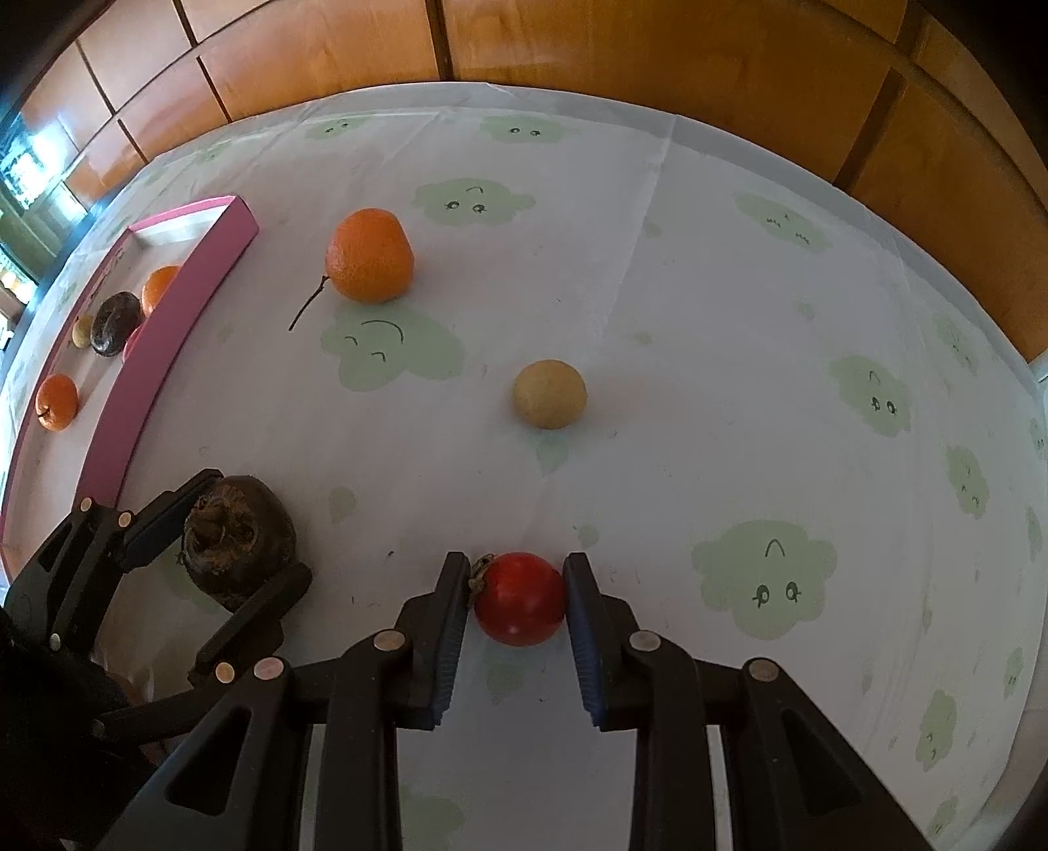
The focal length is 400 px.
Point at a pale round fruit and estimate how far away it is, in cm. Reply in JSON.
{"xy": [549, 395], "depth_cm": 13.0}
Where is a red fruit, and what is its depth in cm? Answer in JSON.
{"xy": [521, 599], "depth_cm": 10.8}
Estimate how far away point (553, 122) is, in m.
0.212
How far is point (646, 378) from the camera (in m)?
0.149
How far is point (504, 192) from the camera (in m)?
0.186
